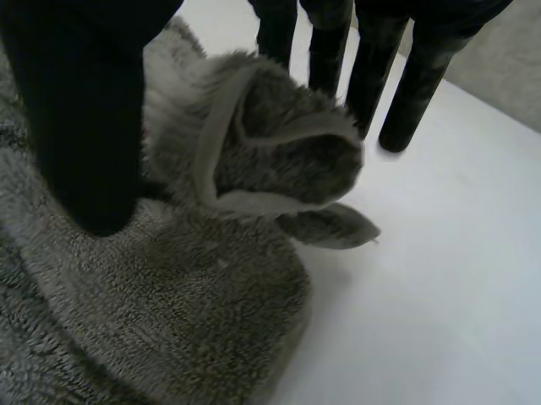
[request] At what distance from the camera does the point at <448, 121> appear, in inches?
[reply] 20.0 in
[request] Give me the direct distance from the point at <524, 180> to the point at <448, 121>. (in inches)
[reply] 5.2 in
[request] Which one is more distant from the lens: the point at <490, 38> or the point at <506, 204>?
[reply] the point at <490, 38>
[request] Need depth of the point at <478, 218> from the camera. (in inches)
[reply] 15.8 in
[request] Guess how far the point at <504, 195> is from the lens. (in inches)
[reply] 17.1 in
